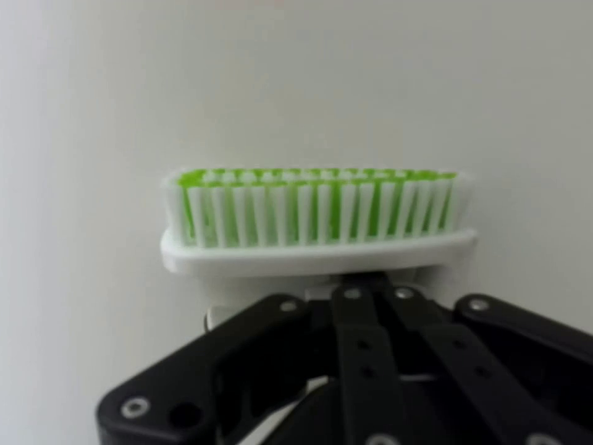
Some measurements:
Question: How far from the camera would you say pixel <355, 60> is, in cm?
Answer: 17.1 centimetres

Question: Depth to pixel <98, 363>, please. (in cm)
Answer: 17.7 centimetres

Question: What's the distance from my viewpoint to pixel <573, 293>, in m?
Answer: 0.188 metres

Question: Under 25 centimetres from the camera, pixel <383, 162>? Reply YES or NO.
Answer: YES

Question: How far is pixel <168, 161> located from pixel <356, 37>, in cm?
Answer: 8.4 centimetres

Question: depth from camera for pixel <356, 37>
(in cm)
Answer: 17.0 centimetres

